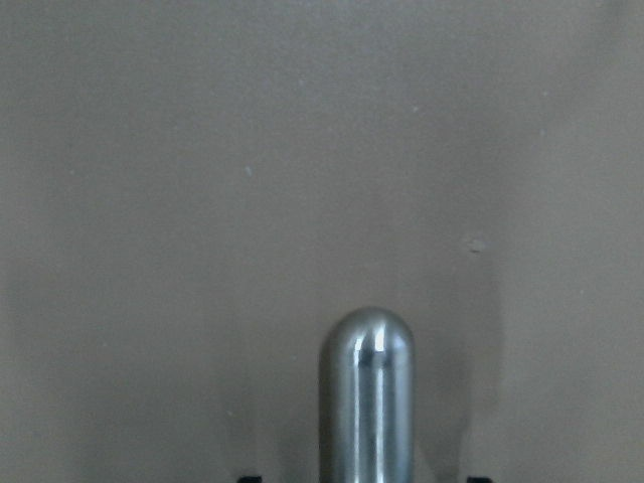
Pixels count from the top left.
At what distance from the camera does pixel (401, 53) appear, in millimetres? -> 134 millimetres.
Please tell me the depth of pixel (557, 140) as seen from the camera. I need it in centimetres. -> 14.2 centimetres.
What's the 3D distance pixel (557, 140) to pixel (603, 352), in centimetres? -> 7.3 centimetres.
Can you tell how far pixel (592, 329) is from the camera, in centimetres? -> 15.4 centimetres.
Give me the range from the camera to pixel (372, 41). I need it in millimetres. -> 133 millimetres.
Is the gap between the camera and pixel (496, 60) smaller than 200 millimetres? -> Yes.
